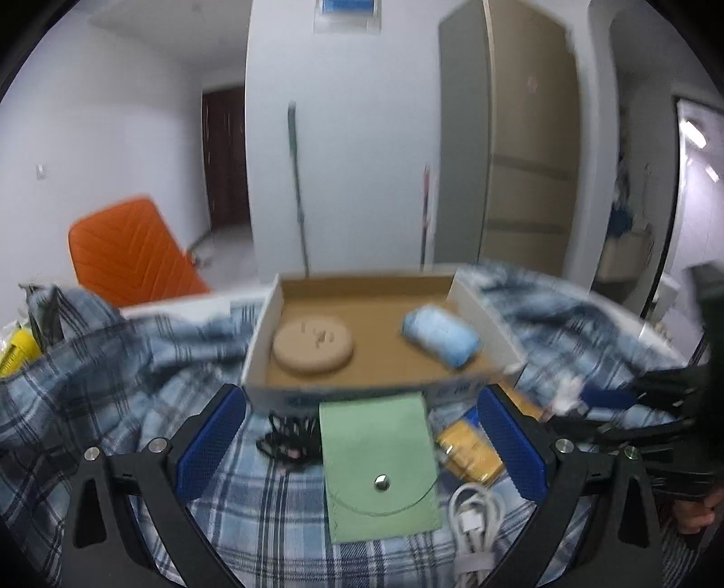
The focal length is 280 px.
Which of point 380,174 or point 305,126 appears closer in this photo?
point 305,126

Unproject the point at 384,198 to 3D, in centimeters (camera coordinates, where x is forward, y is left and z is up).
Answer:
(132.2, -11.5, 53.6)

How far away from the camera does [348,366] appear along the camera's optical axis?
0.27m

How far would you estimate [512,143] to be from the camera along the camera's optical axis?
78.6cm

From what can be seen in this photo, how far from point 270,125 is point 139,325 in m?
1.21

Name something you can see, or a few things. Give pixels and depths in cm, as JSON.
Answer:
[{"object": "green snap pouch", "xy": [378, 462], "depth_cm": 15.5}, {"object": "open cardboard box", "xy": [474, 308], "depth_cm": 31.3}, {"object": "light blue tissue pack", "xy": [441, 335], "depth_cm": 26.9}]

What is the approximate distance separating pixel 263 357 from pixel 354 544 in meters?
0.18

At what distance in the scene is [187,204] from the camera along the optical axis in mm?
2776

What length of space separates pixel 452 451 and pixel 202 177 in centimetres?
427.8

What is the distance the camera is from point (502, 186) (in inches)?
34.31

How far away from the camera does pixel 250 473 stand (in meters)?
0.17

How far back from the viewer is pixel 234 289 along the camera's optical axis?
6.880 ft

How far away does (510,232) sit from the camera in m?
0.97

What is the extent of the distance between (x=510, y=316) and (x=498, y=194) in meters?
0.76

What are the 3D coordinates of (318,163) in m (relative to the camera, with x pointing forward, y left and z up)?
(1.187, 0.206, 0.672)

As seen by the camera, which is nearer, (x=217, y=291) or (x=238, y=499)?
(x=238, y=499)

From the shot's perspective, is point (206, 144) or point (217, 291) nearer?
point (217, 291)

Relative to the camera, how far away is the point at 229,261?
102.53 inches
